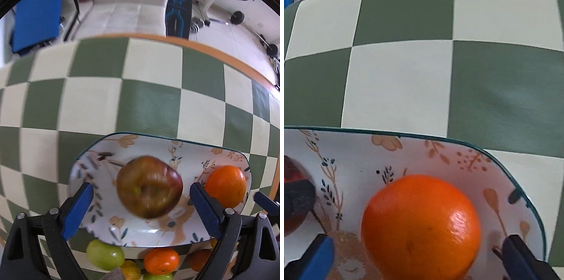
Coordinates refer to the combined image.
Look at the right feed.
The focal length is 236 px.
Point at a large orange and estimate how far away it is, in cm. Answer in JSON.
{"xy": [421, 233], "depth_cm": 10.0}
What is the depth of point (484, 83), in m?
0.14
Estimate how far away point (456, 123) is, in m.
0.15
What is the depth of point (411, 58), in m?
0.15
